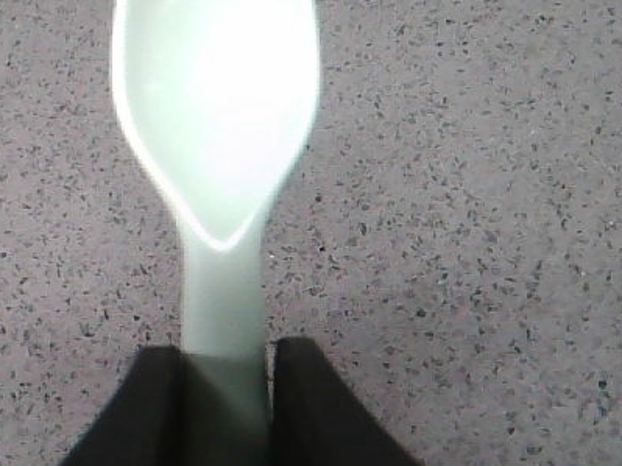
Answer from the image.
Range to the spoon at (214,125)? Report lengths in cm. 12.1
the depth at the spot at pixel (356,292)? Report lengths in cm. 27.9
Let me know the depth of the spot at pixel (307,190). Report lengths in cm. 29.1
Distance of the spoon at (214,125) relative to the spot at pixel (307,190)? Report lengths in cm. 17.1
